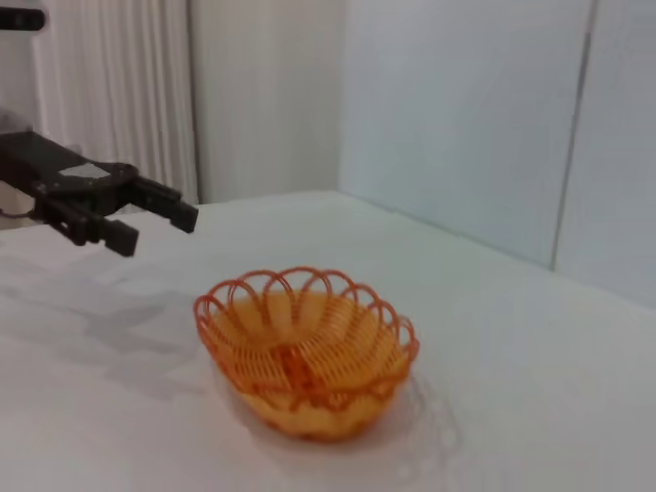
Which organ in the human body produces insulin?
The pancreas

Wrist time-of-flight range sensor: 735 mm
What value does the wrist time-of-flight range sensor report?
The wrist time-of-flight range sensor reports 735 mm.

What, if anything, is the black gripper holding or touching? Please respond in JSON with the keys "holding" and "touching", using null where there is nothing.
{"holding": null, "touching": null}

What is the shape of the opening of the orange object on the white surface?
Oval

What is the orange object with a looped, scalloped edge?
A basket

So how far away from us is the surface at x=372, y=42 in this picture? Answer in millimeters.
799 mm

